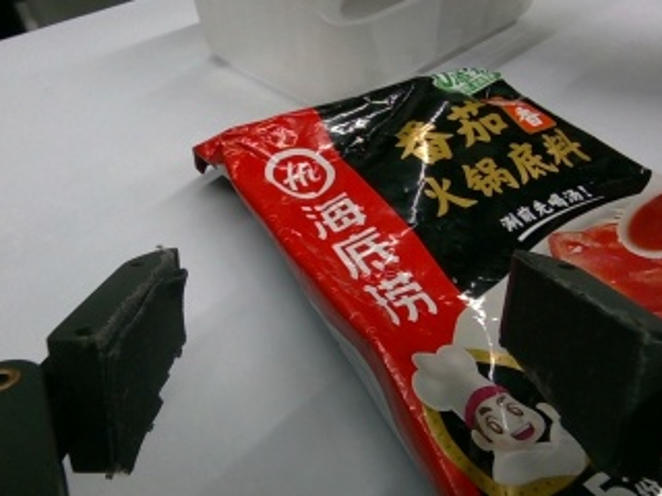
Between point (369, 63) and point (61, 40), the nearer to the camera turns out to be point (369, 63).
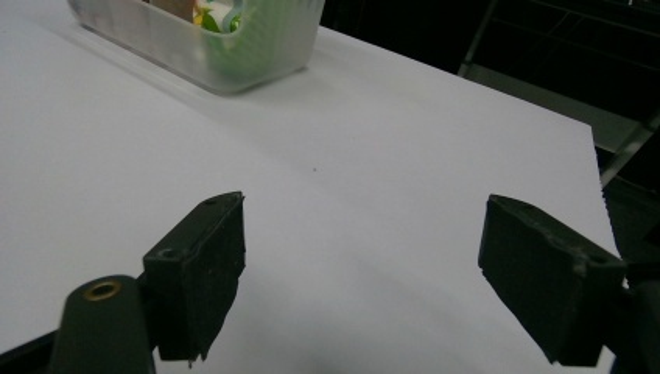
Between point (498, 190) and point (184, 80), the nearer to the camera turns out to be point (498, 190).
